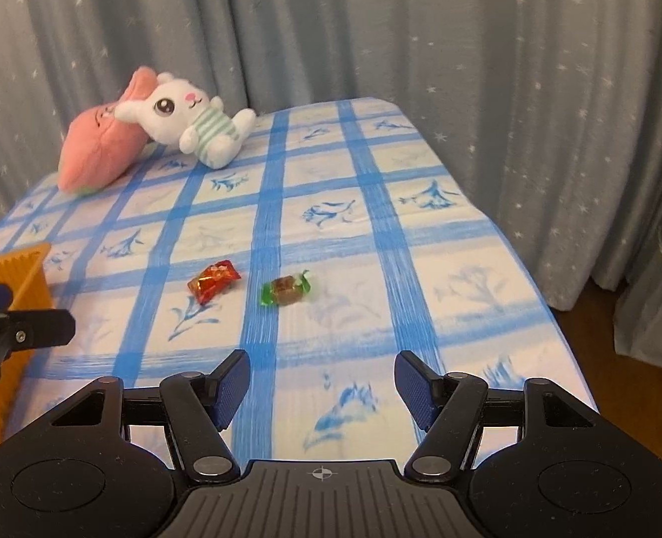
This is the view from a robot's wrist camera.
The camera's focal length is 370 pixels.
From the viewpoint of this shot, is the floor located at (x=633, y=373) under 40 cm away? no
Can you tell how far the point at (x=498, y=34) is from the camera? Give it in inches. About 25.3 in from the camera.
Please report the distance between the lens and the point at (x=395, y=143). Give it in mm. Looks like 498 mm.
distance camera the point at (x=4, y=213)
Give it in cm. Depth: 75.6 cm.
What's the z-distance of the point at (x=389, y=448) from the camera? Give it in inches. It's roughly 8.1 in from the lens.
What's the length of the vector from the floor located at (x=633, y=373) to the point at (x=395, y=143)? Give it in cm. It's about 113.5 cm.
